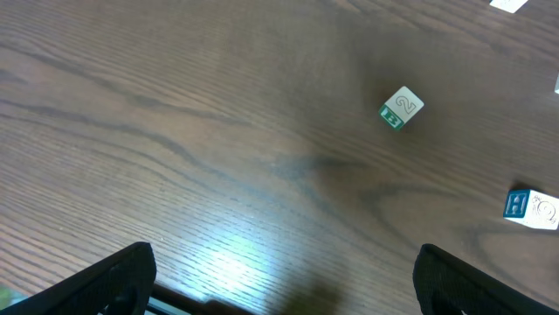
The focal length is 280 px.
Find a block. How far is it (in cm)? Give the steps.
Position in the image: (530, 206)
Edges: (527, 225), (539, 192)
Size in the image = √((539 - 527)² + (225 - 192)²) = 35 px
True size ≈ 3.4 cm
Distance from the camera = focal length × true size / size in the image = 280 × 3.4 / 35 = 27.2 cm
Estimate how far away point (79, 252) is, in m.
0.319
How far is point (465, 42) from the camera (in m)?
0.335
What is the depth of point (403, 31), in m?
0.342
